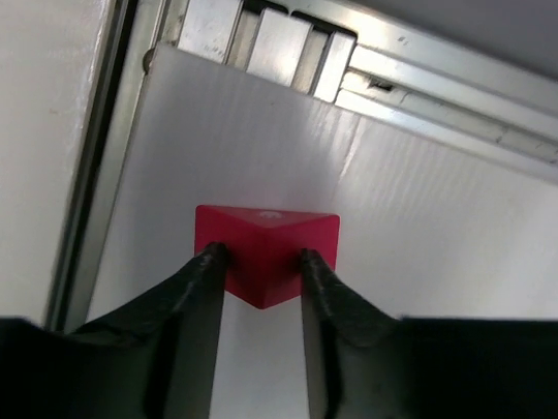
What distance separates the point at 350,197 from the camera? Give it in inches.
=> 6.3 inches.
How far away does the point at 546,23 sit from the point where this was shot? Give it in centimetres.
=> 15.8 centimetres.
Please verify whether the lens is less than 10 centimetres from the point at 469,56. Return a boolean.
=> False
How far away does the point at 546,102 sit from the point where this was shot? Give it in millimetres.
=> 172 millimetres.
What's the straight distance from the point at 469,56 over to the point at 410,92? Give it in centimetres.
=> 2.8 centimetres.
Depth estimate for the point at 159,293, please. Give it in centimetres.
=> 9.7 centimetres.
